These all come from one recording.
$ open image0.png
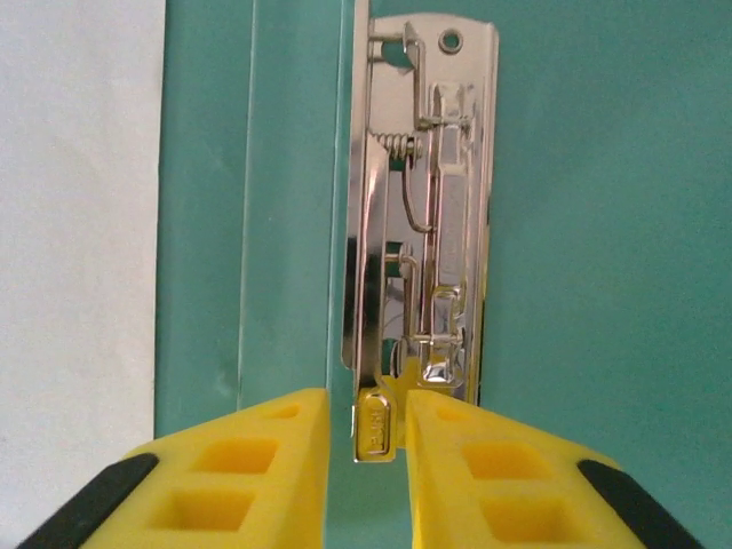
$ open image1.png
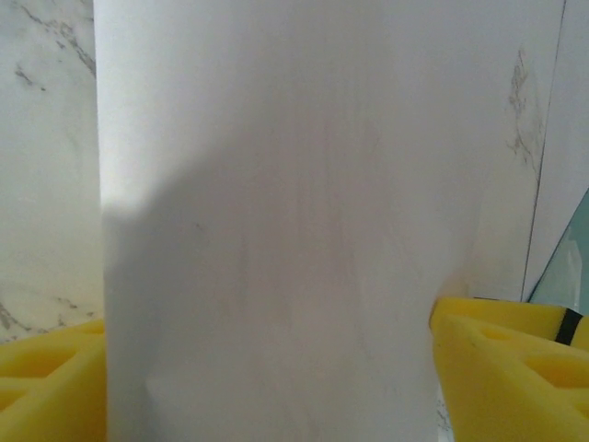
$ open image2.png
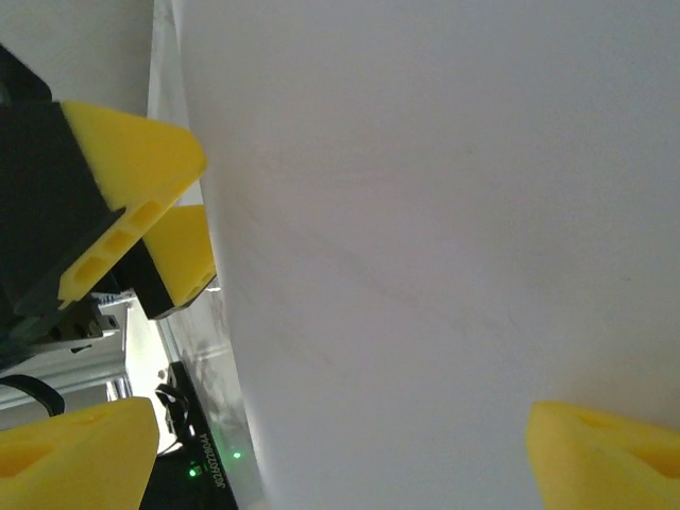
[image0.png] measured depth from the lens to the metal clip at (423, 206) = 9.8cm
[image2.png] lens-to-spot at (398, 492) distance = 14.5cm
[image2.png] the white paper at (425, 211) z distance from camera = 12.1cm
